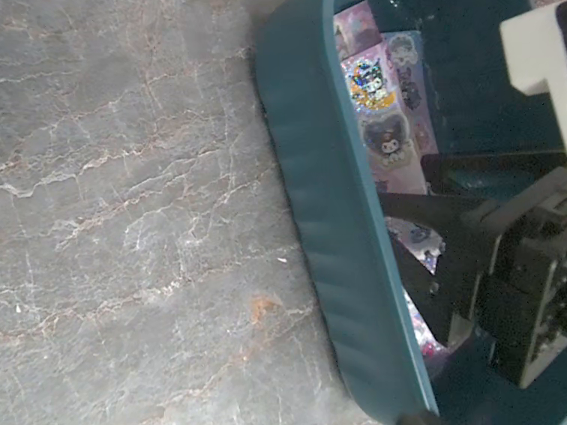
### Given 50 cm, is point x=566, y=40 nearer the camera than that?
Yes.

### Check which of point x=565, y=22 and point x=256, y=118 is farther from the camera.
Point x=256, y=118.

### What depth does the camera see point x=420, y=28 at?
35.0 cm.

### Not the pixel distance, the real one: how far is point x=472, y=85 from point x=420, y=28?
4.7 cm.

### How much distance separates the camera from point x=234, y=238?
25.7 cm.

